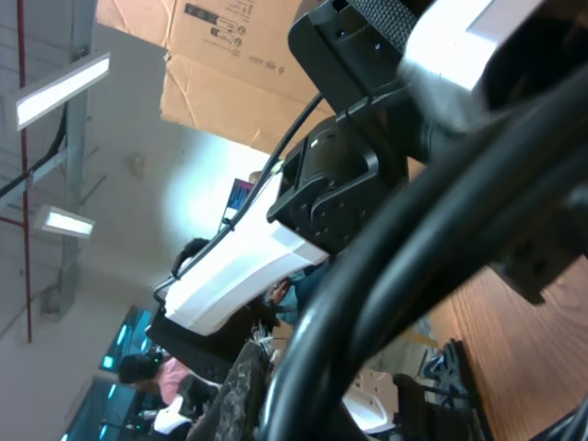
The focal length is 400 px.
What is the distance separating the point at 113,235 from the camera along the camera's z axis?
487.7 cm

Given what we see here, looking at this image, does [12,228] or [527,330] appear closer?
[527,330]

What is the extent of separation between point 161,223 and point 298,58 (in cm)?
482.0

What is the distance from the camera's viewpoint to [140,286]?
5.165 m

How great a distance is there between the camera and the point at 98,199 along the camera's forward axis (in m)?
4.657

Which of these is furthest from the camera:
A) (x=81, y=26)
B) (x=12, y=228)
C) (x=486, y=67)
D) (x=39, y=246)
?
(x=39, y=246)

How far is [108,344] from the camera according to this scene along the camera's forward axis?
4.863 metres

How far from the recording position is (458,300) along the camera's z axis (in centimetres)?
71.3

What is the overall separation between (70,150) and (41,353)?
2371 millimetres

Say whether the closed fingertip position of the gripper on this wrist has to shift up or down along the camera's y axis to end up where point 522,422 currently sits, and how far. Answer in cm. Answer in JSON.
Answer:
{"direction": "down", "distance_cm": 22.0}

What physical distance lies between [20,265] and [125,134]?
179.0cm

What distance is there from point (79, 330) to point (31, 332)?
1.657ft

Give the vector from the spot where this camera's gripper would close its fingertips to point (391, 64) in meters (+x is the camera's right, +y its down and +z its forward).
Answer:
(0.044, -0.104, 0.081)

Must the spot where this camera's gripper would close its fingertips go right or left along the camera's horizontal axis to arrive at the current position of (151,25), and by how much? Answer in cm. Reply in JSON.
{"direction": "left", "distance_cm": 31.4}

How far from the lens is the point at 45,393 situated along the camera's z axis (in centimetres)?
425.6

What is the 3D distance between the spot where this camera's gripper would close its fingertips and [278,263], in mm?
185

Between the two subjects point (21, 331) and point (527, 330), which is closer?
point (527, 330)

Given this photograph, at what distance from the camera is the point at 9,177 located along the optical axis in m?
3.577

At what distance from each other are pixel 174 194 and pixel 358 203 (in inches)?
179.47

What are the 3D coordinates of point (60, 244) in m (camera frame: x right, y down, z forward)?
(-2.711, 0.278, 4.575)

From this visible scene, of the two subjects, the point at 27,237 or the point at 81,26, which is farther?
the point at 27,237

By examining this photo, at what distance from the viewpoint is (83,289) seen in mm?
5102

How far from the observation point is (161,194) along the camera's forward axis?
456.8 cm

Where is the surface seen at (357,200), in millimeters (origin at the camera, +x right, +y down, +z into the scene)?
(34, -11, 216)

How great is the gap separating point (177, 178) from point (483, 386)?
166.97 inches

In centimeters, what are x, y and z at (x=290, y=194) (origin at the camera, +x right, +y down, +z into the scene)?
(-0.2, -1.6, 24.0)

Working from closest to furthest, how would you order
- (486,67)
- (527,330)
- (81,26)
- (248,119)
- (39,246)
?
1. (486,67)
2. (527,330)
3. (248,119)
4. (81,26)
5. (39,246)
